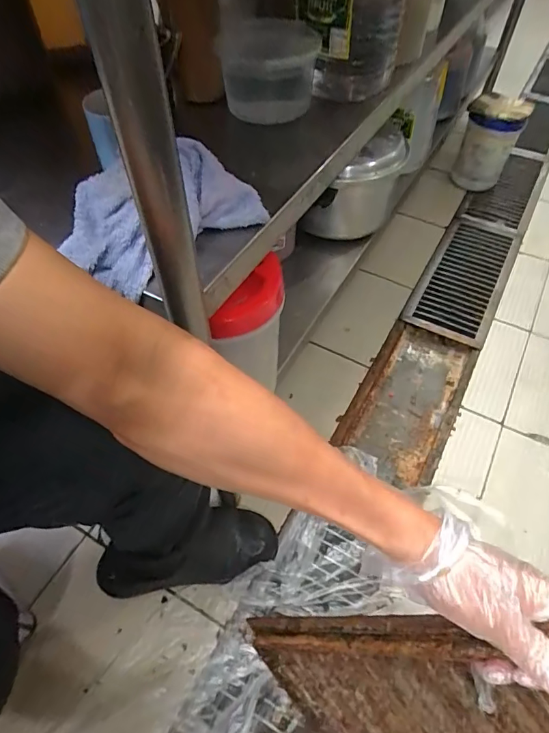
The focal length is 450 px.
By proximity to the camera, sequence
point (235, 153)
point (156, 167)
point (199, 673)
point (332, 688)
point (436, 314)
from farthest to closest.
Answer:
point (436, 314), point (235, 153), point (199, 673), point (332, 688), point (156, 167)

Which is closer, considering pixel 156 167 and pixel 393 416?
pixel 156 167

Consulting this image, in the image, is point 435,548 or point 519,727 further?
point 519,727

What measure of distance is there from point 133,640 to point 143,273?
59.8 cm

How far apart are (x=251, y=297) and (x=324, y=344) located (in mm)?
537

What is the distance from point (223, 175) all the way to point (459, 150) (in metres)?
1.16

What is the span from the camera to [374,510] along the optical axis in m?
0.34

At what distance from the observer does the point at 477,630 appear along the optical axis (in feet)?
1.05

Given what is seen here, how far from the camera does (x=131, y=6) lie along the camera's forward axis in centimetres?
23.9

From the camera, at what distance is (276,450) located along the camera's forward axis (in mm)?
324

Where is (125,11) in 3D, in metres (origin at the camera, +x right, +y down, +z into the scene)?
(-0.080, -0.191, 0.240)

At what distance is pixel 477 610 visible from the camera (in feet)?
1.03

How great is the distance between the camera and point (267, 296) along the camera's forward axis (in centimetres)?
57.6

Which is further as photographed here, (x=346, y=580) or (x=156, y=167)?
(x=346, y=580)

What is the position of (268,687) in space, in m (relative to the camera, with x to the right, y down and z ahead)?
(-0.010, 0.486, 0.674)

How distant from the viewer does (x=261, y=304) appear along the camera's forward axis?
0.57m

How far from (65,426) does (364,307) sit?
0.86 metres

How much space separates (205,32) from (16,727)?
1039mm

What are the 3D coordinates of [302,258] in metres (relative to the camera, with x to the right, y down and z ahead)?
(0.062, -0.244, 1.002)

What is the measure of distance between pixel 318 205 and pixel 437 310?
0.52 metres

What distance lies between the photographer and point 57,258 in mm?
281

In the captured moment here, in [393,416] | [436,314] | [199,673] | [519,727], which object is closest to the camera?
[519,727]

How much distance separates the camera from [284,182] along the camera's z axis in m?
0.74
